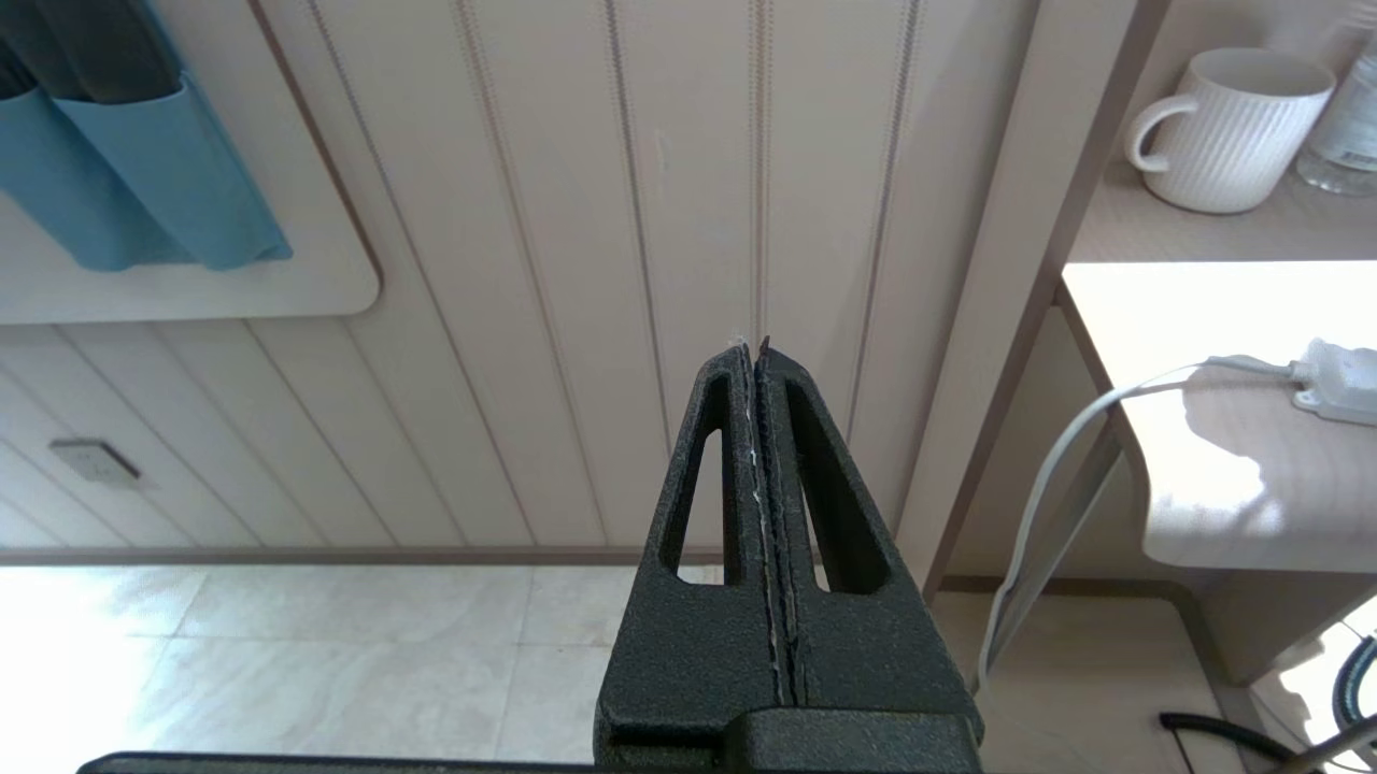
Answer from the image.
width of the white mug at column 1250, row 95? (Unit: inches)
3.6 inches
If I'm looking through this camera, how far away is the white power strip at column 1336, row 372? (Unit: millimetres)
371 millimetres
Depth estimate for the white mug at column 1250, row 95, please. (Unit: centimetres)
44.9 centimetres
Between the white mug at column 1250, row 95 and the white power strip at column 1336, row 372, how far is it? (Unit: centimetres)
20.0 centimetres
